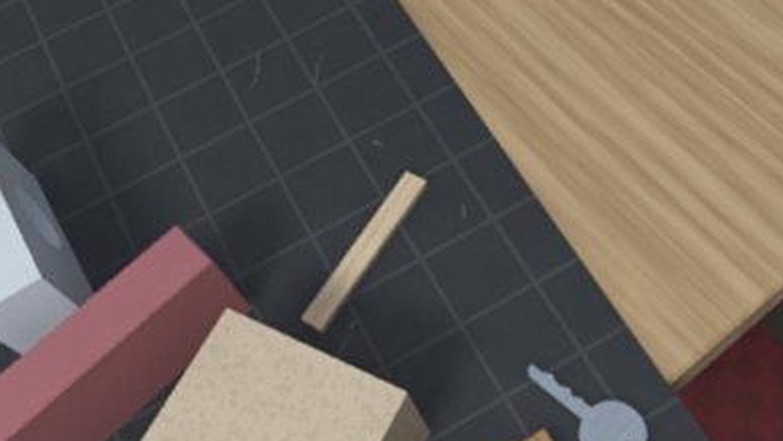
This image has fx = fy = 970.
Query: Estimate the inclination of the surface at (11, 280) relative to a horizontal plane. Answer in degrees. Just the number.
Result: 1
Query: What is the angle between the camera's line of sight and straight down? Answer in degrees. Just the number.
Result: 30
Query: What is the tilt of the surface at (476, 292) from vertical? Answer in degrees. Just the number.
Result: 90
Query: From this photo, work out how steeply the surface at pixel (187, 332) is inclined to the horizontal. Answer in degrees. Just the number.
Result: 90
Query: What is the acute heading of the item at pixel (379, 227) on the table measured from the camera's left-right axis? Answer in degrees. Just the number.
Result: 56
